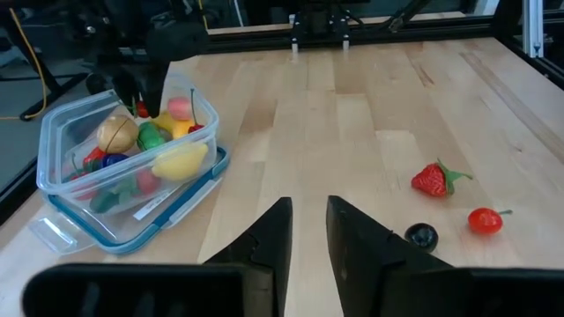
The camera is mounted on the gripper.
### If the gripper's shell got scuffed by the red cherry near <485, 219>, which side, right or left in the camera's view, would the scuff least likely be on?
left

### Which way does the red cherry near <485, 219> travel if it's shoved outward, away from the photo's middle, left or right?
right

